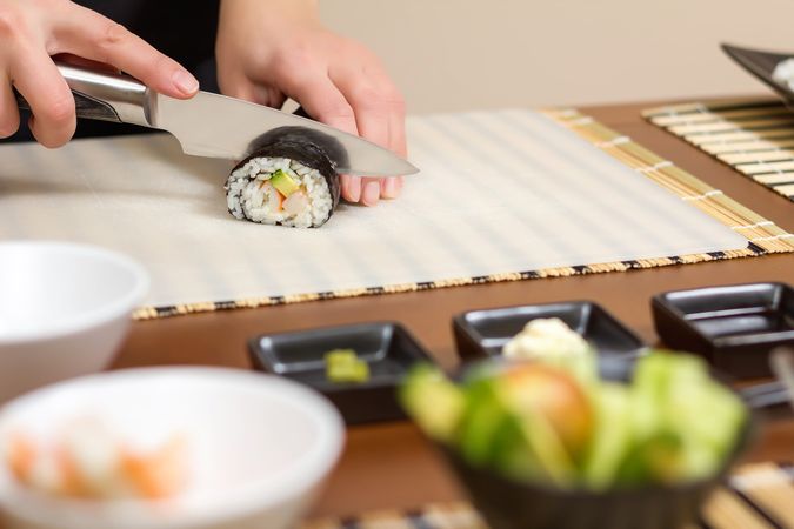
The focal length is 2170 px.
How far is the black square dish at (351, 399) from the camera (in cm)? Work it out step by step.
Edges: (253, 368), (425, 349)
True size parallel to the image plane ≈ 7.6 cm
Apparent size = √((425 − 253)² + (368 − 349)²) = 173 px
Distance = focal length × true size / apparent size = 2170 × 7.6 / 173 = 95.3 cm
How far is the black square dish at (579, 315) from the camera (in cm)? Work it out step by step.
Edges: (453, 340), (631, 329)
True size parallel to the image plane ≈ 8.0 cm
Apparent size = √((631 − 453)² + (340 − 329)²) = 178 px
Distance = focal length × true size / apparent size = 2170 × 8.0 / 178 = 97.5 cm
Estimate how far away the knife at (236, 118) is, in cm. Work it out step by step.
Edges: (75, 98), (414, 166)
True size parallel to the image plane ≈ 18.6 cm
Apparent size = √((414 − 75)² + (166 − 98)²) = 346 px
Distance = focal length × true size / apparent size = 2170 × 18.6 / 346 = 116.7 cm
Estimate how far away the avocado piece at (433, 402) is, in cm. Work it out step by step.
Edges: (405, 378), (459, 424)
True size parallel to the image plane ≈ 2.7 cm
Apparent size = √((459 − 405)² + (424 − 378)²) = 71 px
Distance = focal length × true size / apparent size = 2170 × 2.7 / 71 = 82.5 cm
